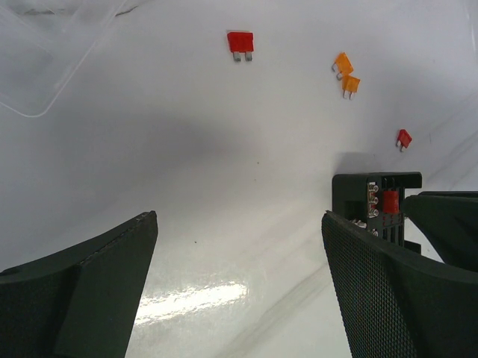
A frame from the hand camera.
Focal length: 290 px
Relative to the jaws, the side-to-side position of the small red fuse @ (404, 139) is 18.3 cm to the right.
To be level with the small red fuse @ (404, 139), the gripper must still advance 14.9 cm.
